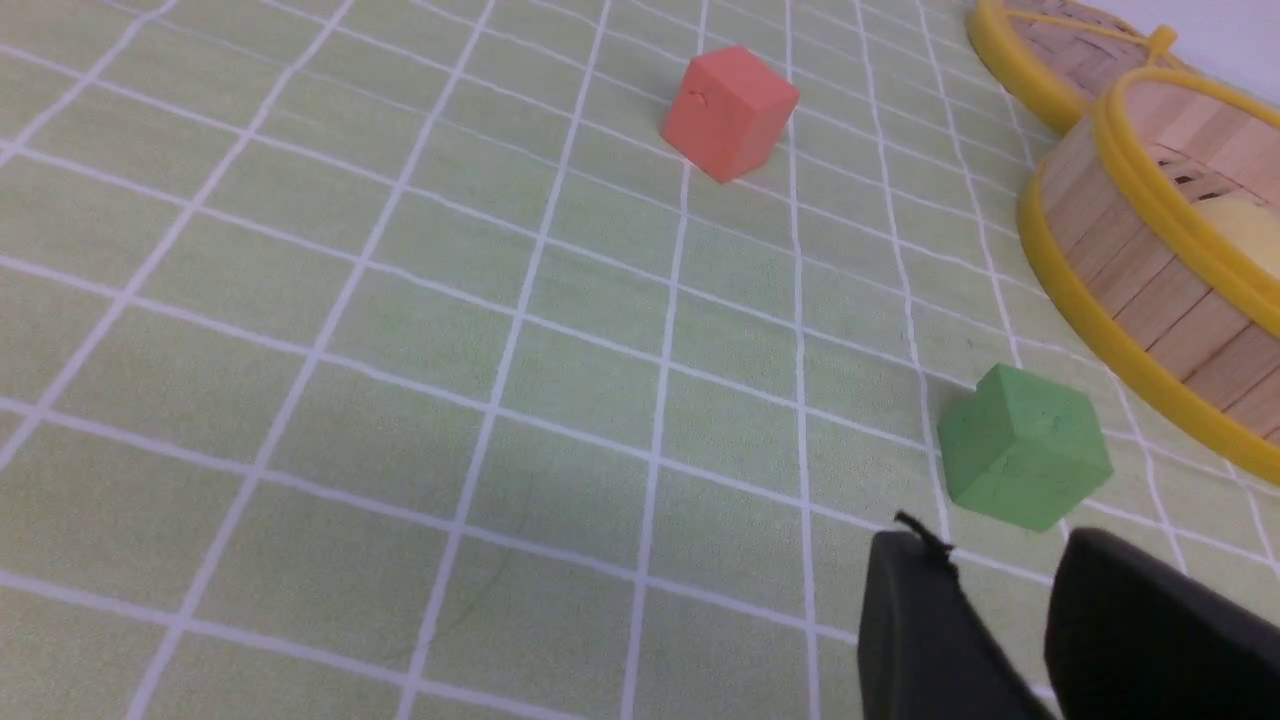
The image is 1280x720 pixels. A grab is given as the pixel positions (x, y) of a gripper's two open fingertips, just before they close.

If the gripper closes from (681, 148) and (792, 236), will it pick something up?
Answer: No

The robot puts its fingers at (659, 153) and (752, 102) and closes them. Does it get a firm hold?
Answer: Yes

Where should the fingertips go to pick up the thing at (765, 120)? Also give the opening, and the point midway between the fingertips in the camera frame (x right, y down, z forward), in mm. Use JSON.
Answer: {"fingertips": [[670, 94], [771, 176]], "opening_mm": 57, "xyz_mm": [31, -98, 372]}

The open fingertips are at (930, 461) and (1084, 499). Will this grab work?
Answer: Yes

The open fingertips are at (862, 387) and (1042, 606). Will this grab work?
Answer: No

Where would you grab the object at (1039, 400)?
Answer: [[969, 370], [1046, 573]]

